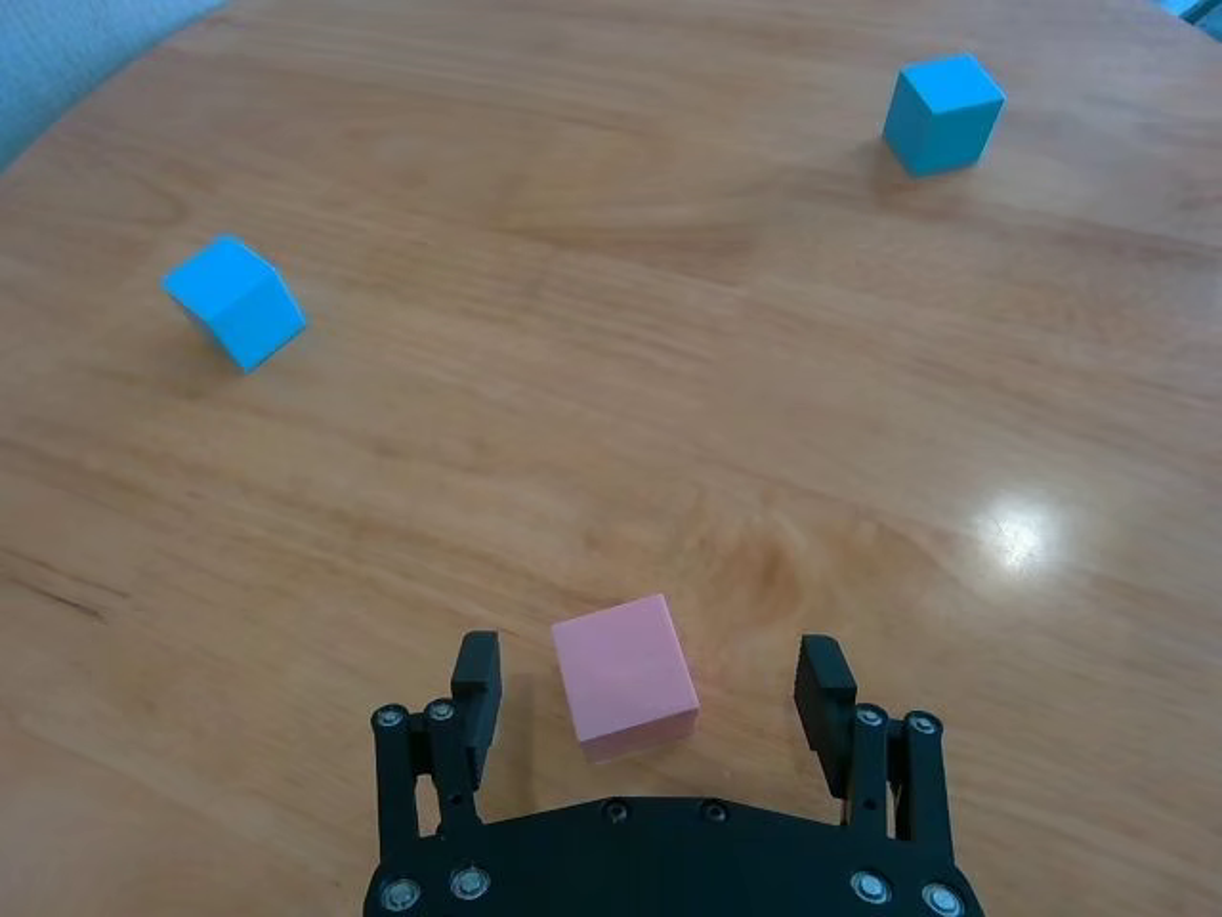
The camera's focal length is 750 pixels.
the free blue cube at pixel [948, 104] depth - 28.4 centimeters
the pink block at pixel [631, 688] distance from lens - 17.9 centimeters
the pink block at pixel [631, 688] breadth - 2.9 centimeters
